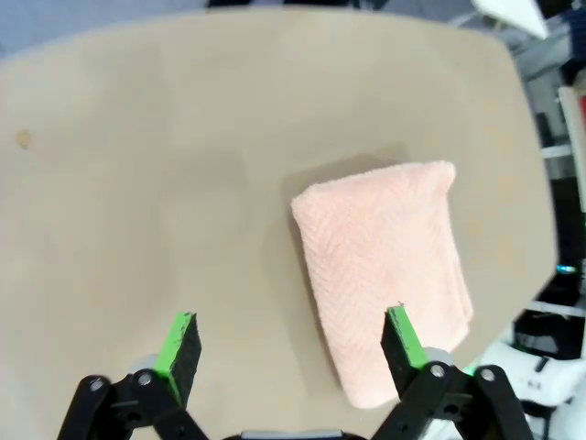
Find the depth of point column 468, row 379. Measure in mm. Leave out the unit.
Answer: 88
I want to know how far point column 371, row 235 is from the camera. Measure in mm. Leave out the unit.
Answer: 322
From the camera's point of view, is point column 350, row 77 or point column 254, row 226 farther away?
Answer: point column 350, row 77
